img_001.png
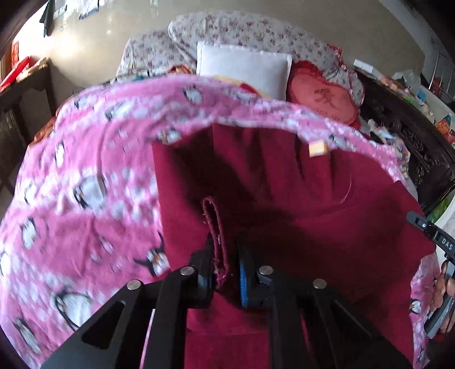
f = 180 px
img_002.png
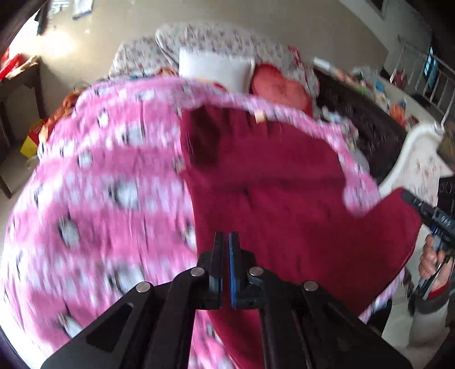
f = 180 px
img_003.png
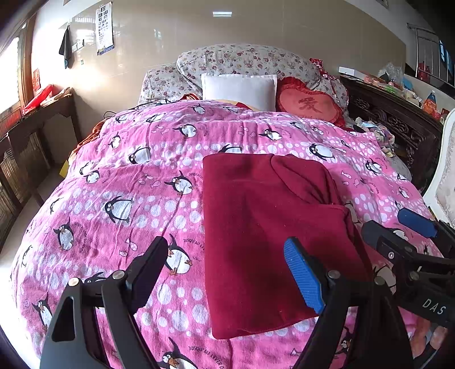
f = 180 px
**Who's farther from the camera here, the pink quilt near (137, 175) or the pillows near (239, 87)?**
The pillows

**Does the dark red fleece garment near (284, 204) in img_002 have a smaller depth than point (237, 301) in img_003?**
Nope

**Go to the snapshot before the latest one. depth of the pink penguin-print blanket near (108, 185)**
Approximately 0.231m

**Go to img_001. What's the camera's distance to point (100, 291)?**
Approximately 0.115m

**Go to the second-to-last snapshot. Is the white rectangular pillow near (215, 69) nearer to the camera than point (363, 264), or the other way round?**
Point (363, 264)

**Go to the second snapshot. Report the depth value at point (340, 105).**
Approximately 0.998m

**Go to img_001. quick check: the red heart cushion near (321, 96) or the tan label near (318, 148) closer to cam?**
The tan label

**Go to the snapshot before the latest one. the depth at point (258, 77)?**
Approximately 0.846m

